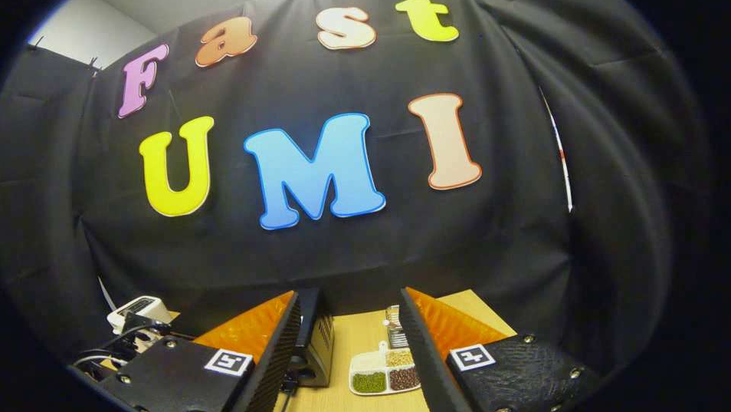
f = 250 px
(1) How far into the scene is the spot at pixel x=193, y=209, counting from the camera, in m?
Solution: Around 0.612 m.
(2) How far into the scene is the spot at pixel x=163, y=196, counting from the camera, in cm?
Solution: Around 58.7 cm.
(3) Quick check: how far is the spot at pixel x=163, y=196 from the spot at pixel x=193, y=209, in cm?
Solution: Around 13.1 cm.
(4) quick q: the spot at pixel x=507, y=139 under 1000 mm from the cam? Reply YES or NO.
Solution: YES.
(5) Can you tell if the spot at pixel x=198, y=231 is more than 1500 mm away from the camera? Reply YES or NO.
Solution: NO.
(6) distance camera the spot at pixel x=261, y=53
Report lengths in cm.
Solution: Around 60.0 cm.
